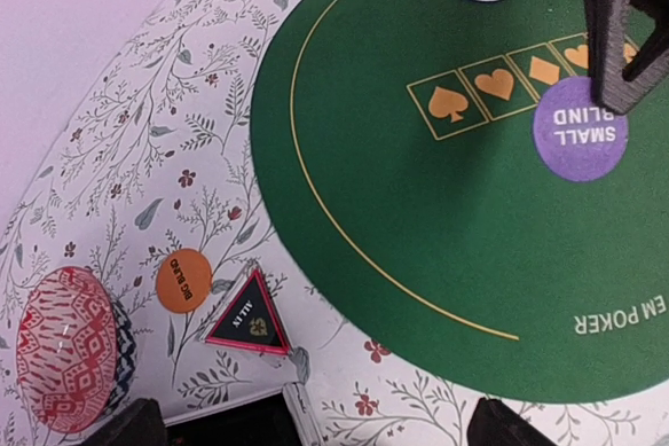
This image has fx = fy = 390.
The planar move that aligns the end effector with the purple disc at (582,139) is eleven centimetres right and six centimetres up.
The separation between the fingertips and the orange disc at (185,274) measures twenty centimetres.
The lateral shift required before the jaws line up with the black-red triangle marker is four centimetres left.
